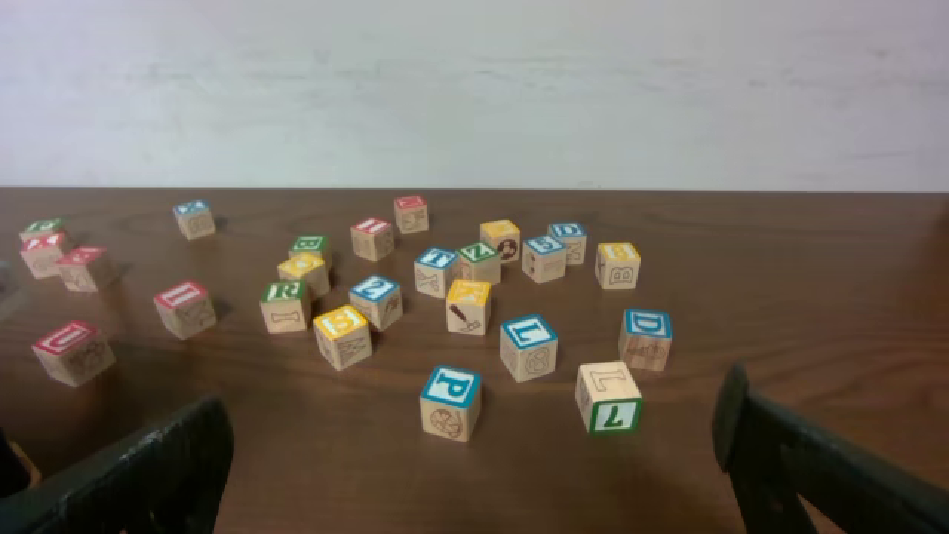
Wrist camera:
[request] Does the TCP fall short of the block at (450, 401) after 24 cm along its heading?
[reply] No
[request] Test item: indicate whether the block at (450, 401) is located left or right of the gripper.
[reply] Left
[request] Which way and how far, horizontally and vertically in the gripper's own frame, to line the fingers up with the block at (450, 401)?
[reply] 1.3 cm left, then 11.7 cm down
